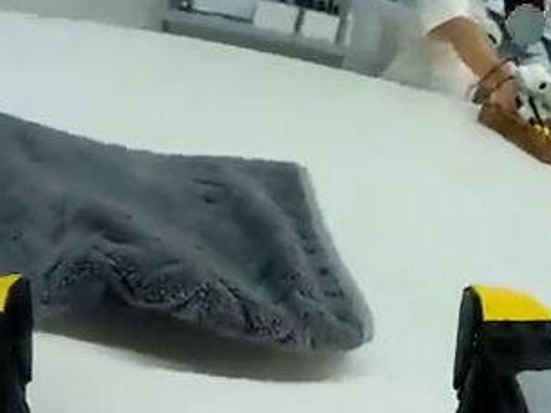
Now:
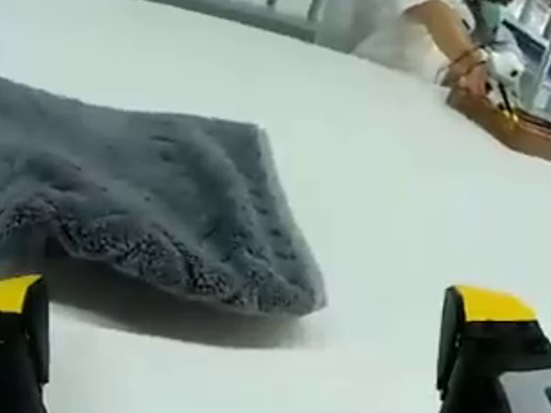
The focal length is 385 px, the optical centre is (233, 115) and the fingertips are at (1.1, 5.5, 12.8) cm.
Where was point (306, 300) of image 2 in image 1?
[355, 335]
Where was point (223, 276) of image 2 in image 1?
[277, 318]
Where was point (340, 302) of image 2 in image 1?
[384, 332]
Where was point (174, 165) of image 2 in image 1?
[215, 206]
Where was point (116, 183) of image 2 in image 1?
[166, 230]
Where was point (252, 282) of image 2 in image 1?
[304, 322]
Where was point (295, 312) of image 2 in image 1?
[344, 348]
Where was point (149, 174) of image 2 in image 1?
[195, 218]
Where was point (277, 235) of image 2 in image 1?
[324, 274]
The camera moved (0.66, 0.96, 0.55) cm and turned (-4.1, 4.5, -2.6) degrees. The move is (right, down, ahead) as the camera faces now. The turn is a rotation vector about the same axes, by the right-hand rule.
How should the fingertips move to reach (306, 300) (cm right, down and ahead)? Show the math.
In image 1: (355, 335)
Lens distortion: too large to triangulate
Depth by eye ≈ 14.1 cm
Right of the camera ≈ 3.0 cm
Down from the camera ≈ 7.5 cm
Offset = (right, down, depth) - fingertips = (3.0, 7.5, 14.1) - (1.1, 5.5, 12.8) = (1.9, 2.0, 1.3) cm
Between the fingers? no
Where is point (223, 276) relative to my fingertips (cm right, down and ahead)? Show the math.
In image 1: (277, 318)
Lens distortion: too large to triangulate
Depth by eye ≈ 13.5 cm
Right of the camera ≈ -0.4 cm
Down from the camera ≈ 6.1 cm
Offset = (right, down, depth) - fingertips = (-0.4, 6.1, 13.5) - (1.1, 5.5, 12.8) = (-1.5, 0.6, 0.7) cm
Between the fingers? maybe
